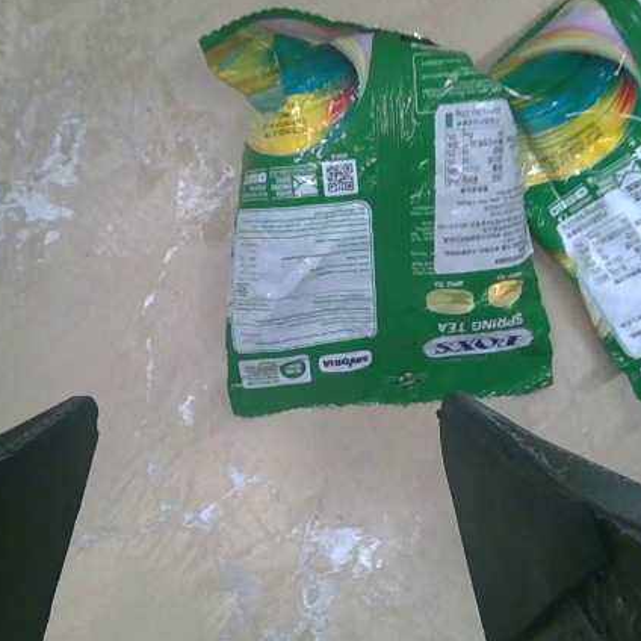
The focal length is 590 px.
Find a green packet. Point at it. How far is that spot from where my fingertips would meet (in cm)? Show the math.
Where the fingertips would meet: at (266, 409), depth ≈ 14.8 cm
Green packet: at (384, 150), depth ≈ 20.2 cm
Forward = object depth − fingertip depth = 20.2 − 14.8 = 5.4 cm
Right of the fingertips ≈ 3.8 cm
Down from the fingertips ≈ -8.0 cm
Total distance = √(forward² + right² + down²) = √(5.4² + 3.8² + (-8.0)²) = 10.4 cm
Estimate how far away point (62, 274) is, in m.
0.26
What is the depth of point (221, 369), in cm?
26.1
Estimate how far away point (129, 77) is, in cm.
25.8
